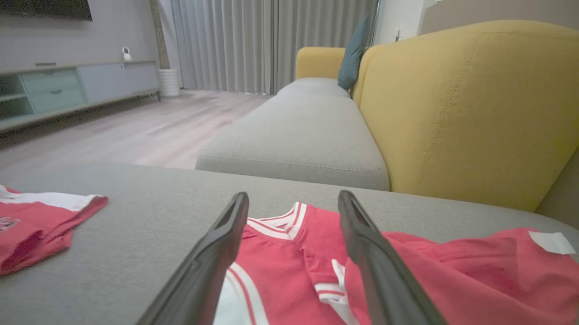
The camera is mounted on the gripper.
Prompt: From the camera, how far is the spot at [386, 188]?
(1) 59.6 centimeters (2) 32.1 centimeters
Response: 1

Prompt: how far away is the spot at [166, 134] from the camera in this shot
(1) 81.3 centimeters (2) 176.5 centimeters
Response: 2

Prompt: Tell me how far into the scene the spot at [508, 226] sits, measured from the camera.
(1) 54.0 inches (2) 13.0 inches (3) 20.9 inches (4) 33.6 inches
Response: 2

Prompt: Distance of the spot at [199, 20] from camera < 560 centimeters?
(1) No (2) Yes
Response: 2

